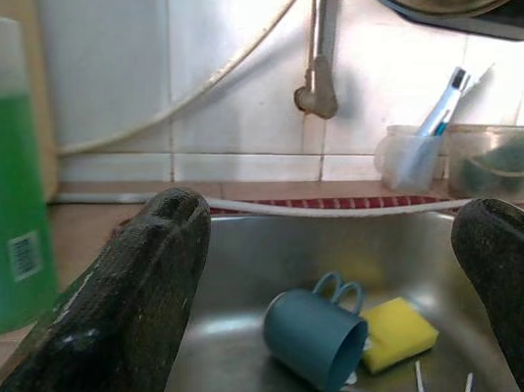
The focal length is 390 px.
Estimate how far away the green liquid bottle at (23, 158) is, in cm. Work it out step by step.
Physical size ≈ 15.4 cm
Edges: (23, 60), (23, 325)
Size in the image = 325 - 60 = 265 px
Depth = focal length * physical size / size in the image = 390 * 15.4 / 265 = 22.7 cm
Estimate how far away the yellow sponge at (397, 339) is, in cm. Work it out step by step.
Physical size ≈ 6.9 cm
Edges: (381, 305), (406, 358)
Size in the image = sqrt((406 - 381)^2 + (358 - 305)^2) = 59 px
Depth = focal length * physical size / size in the image = 390 * 6.9 / 59 = 45.6 cm
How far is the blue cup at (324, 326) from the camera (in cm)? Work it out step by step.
Physical size ≈ 10.6 cm
Edges: (281, 294), (360, 353)
Size in the image = sqrt((360 - 281)^2 + (353 - 294)^2) = 99 px
Depth = focal length * physical size / size in the image = 390 * 10.6 / 99 = 41.8 cm
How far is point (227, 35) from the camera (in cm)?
44.8
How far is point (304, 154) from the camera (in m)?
0.522
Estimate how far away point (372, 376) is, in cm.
42.4
